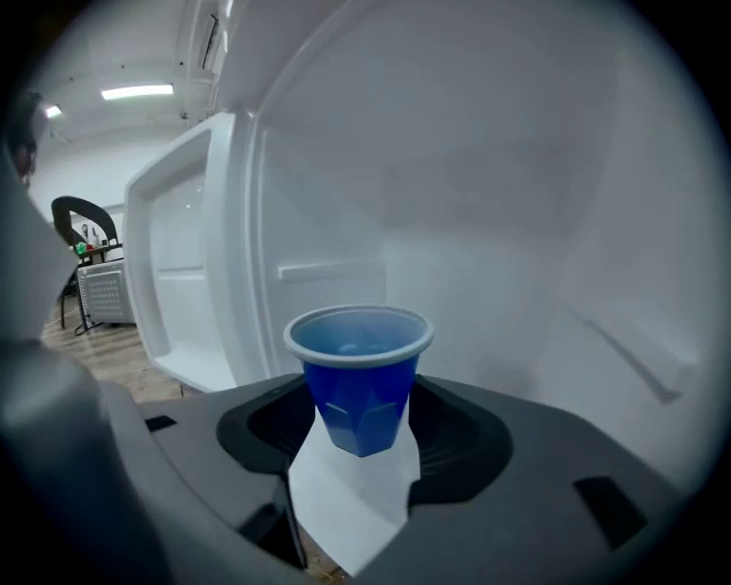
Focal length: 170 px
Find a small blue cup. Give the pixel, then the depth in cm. (360,367), 6.0 centimeters
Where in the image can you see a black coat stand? I can't answer that: there isn't a black coat stand in the photo.
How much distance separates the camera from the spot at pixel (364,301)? Along the camera's viewing axis, the spot at pixel (364,301) is 22.3 centimeters out.
